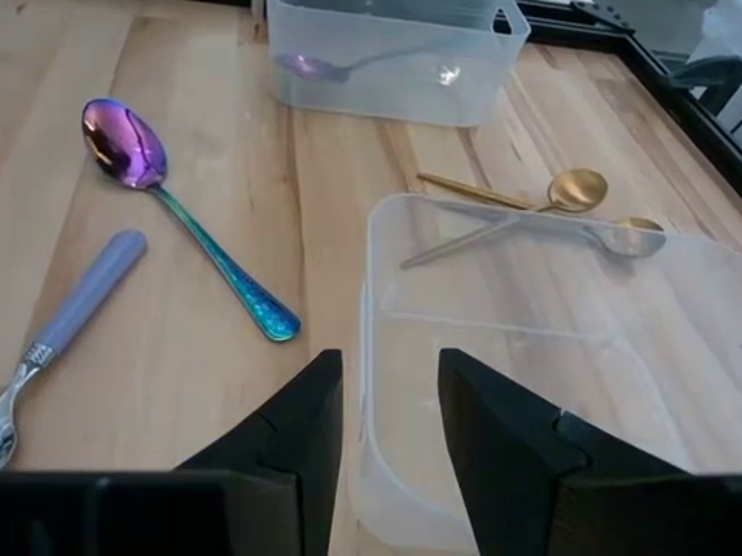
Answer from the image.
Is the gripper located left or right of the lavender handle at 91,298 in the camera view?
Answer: right
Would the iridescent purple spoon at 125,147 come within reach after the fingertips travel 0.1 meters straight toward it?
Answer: no
